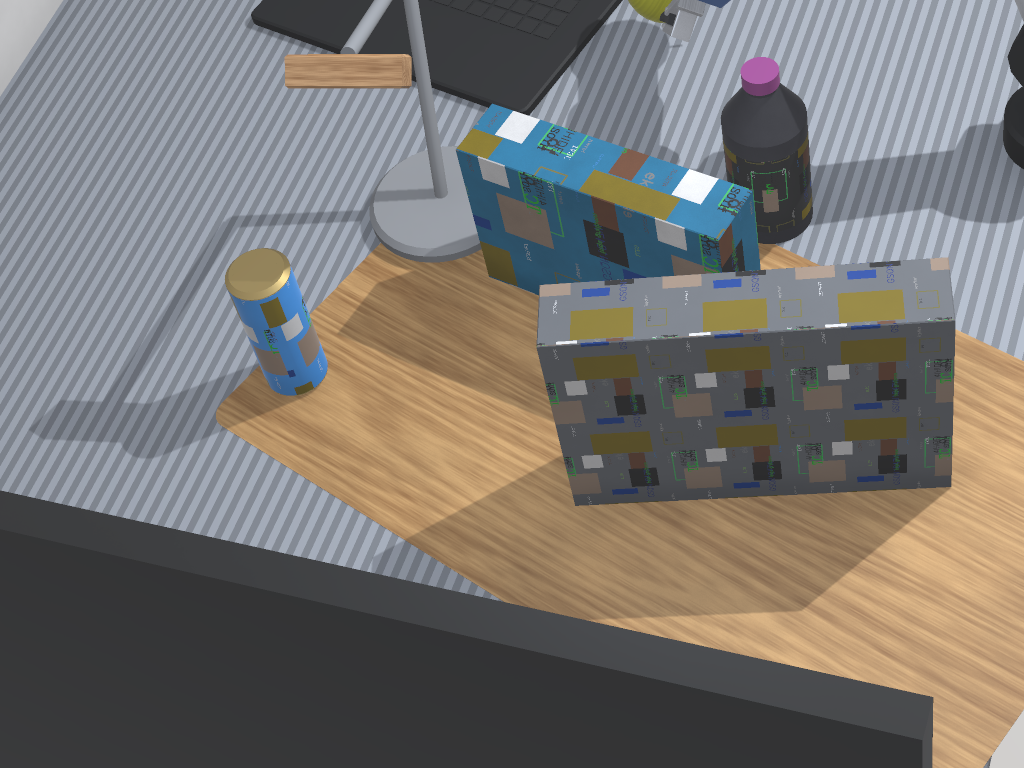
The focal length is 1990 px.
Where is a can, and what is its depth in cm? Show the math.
Location: (276, 321)
Opposite edges: (247, 333), (307, 310)
Size in the image = √((307 - 247)² + (333 - 310)²) = 64 px
Real size ≈ 5.1 cm
Depth = focal length · real size / size in the image = 1990 · 5.1 / 64 = 158.6 cm
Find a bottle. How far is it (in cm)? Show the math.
Location: (769, 151)
Opposite edges: (724, 153), (808, 147)
Size in the image = √((808 - 724)² + (153 - 147)²) = 84 px
Real size ≈ 6.7 cm
Depth = focal length · real size / size in the image = 1990 · 6.7 / 84 = 158.7 cm
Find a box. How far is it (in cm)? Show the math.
Location: (752, 381)
Opposite edges: (549, 399), (953, 371)
Size in the image = √((953 - 549)² + (399 - 371)²) = 405 px
Real size ≈ 28.4 cm
Depth = focal length · real size / size in the image = 1990 · 28.4 / 405 = 139.5 cm
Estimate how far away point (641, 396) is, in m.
1.418
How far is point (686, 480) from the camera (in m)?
1.500
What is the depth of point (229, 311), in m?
1.716
